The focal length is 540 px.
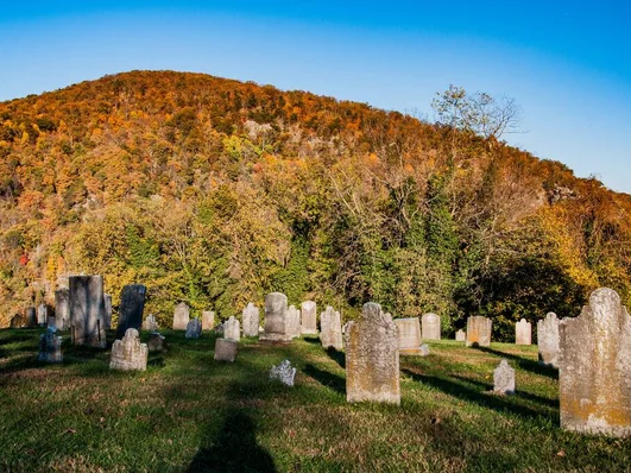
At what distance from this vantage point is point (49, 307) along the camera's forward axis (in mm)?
48319

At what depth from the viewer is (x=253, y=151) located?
67005mm

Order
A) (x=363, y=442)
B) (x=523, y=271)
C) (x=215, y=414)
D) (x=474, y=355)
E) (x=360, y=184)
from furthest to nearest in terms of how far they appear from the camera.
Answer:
1. (x=360, y=184)
2. (x=523, y=271)
3. (x=474, y=355)
4. (x=215, y=414)
5. (x=363, y=442)

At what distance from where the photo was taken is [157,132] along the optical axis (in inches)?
2927

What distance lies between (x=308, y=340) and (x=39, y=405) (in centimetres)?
1419

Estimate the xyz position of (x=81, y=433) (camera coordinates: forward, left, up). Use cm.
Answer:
(626, 271, -228)

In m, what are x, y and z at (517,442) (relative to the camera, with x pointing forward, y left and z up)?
(6.10, -2.26, -2.31)

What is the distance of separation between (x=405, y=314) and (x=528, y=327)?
850 centimetres

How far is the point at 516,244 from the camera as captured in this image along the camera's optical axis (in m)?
32.3

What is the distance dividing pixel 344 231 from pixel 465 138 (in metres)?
11.2

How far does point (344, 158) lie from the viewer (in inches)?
1809

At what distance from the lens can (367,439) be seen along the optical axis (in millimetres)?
6228

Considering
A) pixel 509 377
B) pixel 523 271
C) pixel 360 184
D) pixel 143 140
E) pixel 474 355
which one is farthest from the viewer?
pixel 143 140

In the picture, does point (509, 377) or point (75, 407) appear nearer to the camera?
point (75, 407)

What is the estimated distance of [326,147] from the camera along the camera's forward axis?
7089 cm

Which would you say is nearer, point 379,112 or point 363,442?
point 363,442

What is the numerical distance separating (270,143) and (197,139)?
9.71 m

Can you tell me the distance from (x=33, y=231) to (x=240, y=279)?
37772mm

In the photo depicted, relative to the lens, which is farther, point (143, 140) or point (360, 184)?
point (143, 140)

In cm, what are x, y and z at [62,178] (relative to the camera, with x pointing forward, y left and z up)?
(6757, 3162, 721)

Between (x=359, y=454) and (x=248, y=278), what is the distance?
31.7 m

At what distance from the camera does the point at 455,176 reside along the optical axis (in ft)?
119

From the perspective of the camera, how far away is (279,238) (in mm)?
39013
